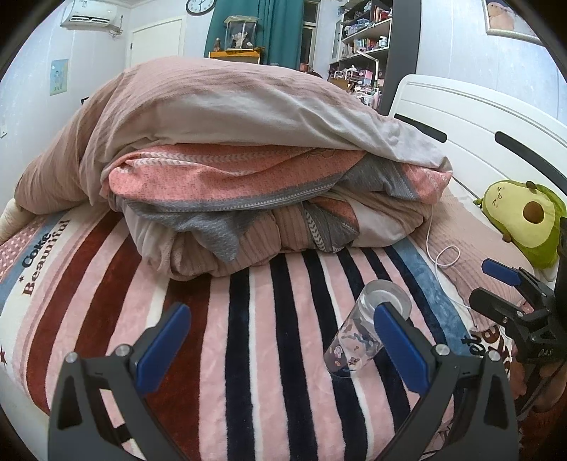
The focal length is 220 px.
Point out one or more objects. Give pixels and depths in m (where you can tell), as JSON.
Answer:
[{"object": "cup", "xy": [358, 336], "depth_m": 0.199}, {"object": "white headboard", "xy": [478, 124]}, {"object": "avocado plush", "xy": [524, 220]}]

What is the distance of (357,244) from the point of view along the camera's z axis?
1.498 ft

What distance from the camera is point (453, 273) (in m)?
0.381

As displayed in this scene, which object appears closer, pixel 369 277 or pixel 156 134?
pixel 156 134

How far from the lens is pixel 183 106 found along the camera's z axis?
0.821ft

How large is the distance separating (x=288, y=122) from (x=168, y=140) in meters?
0.194

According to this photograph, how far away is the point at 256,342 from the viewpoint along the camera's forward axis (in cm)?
27.6

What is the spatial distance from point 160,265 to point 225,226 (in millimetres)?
117

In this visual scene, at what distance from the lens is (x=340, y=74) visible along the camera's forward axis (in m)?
1.806

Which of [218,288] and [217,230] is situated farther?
[218,288]

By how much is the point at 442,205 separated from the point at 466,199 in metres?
0.194

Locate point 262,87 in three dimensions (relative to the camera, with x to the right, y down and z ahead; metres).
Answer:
(-0.029, -0.223, 0.261)

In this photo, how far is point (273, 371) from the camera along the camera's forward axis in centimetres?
24.5

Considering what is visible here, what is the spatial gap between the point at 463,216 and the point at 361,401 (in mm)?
622

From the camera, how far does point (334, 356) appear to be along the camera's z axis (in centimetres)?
23.9

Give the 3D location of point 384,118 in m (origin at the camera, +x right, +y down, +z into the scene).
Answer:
(0.219, -0.260, 0.377)

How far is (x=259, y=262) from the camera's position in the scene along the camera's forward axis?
393 mm
